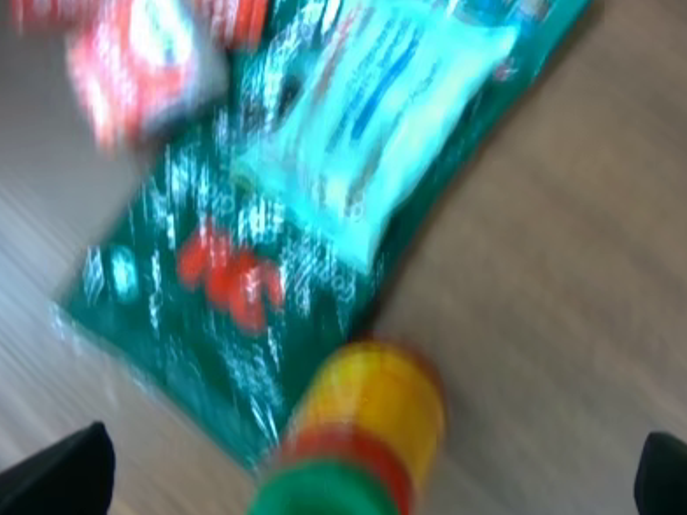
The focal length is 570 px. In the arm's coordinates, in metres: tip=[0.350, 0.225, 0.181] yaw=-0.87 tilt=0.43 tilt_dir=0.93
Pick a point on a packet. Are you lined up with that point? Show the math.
Packet: pixel (148, 70)
Where the gripper would land: (416, 315)
Offset right in the picture ~ -0.128 m
Offset up in the picture ~ 0.118 m
Picture right, in the arm's axes = (cos(yaw), sin(yaw)) = (cos(-0.87), sin(-0.87)) = (0.645, -0.764)
Picture up, in the arm's axes = (-sin(yaw), cos(yaw)) = (0.764, 0.645)
Move = offset right * picture right + offset up * picture up = -0.128 * (0.645, -0.764) + 0.118 * (0.764, 0.645) = (0.008, 0.174) m
Target = tip + move = (0.350, 0.225) + (0.008, 0.174) = (0.358, 0.399) m
Distance to move = sqrt(0.008**2 + 0.174**2) = 0.174 m
Lined up (within 0.02 m)? 0.174 >= 0.02, so no
